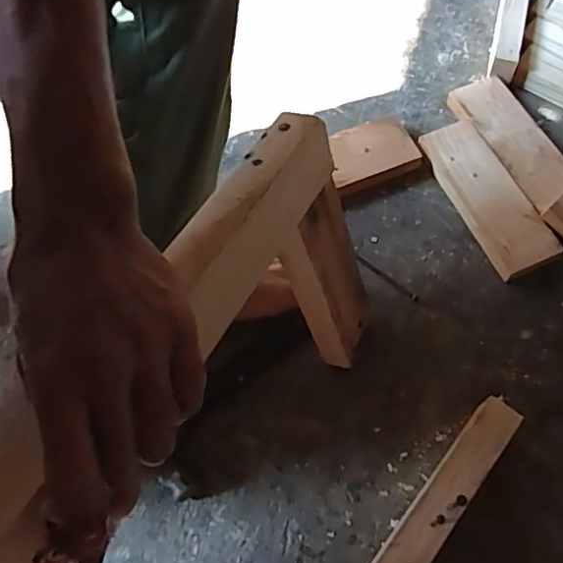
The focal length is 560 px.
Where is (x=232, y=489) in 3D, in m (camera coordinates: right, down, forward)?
(-0.042, 0.189, 0.527)

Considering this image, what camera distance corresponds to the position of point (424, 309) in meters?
0.581

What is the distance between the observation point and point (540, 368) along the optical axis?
1.784 ft

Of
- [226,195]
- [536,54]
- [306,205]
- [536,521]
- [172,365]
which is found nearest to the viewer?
[172,365]

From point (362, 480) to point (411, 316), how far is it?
0.557 ft

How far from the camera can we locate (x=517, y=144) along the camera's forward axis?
63.3cm

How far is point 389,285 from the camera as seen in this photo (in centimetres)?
59.5

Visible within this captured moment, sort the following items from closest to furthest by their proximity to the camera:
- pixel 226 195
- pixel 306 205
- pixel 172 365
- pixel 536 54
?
pixel 172 365
pixel 226 195
pixel 306 205
pixel 536 54

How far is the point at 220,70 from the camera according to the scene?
45.0 centimetres

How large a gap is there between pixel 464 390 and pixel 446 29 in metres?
0.513

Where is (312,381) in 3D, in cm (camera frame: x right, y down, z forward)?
(3.3, 9.8, 55.5)

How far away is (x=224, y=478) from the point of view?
20.88 inches

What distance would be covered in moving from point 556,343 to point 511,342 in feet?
0.157

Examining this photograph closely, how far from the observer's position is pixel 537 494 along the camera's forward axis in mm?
498

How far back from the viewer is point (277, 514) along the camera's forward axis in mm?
514

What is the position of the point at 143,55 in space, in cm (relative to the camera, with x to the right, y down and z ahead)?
(-9.5, -16.0, 40.7)

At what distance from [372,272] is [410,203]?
0.102 m

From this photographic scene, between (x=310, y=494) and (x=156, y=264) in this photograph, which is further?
(x=310, y=494)

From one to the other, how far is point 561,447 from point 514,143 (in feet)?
1.135

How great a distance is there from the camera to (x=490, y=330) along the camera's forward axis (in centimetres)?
56.6

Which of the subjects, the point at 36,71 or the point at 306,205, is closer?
the point at 36,71

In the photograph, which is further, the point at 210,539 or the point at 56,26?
the point at 210,539

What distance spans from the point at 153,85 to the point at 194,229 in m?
0.133
